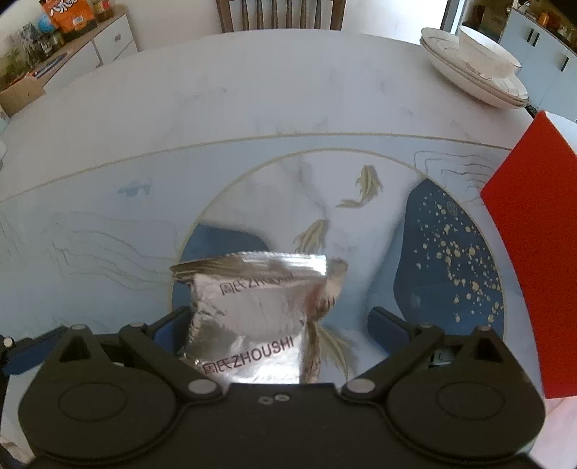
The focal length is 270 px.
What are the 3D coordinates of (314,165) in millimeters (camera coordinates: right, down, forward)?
(26, -65, 210)

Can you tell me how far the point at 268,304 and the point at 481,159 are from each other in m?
0.273

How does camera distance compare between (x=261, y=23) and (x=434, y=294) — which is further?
(x=261, y=23)

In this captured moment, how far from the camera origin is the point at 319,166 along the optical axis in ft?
0.688

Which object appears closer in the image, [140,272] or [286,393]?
[286,393]

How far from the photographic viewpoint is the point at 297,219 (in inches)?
7.41

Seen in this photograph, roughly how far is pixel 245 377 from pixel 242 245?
0.091 metres

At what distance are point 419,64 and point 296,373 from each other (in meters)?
0.451

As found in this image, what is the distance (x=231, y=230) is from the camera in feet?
0.607

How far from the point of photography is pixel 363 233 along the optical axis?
7.20 inches

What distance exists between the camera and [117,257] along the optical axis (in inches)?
6.94

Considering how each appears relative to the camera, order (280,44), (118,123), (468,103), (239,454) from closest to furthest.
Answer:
(239,454) < (118,123) < (468,103) < (280,44)

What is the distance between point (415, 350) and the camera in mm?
71

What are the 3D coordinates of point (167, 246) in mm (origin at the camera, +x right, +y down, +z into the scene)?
(-83, 1, 180)

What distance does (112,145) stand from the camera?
232 mm

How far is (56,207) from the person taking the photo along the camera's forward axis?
0.200 m

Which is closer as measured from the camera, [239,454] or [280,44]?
[239,454]

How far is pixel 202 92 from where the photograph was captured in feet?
0.866

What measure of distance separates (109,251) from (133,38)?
3.640 feet

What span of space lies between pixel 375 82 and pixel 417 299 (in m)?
0.264

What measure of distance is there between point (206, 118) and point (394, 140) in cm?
18.6

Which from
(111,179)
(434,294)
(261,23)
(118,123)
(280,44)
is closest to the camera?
(434,294)

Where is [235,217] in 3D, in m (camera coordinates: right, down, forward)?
(-0.034, -0.020, 0.189)
